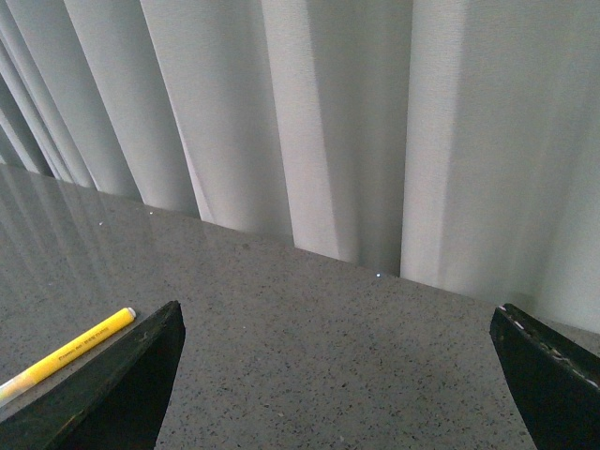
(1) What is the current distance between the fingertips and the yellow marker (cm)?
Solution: ~34.1 centimeters
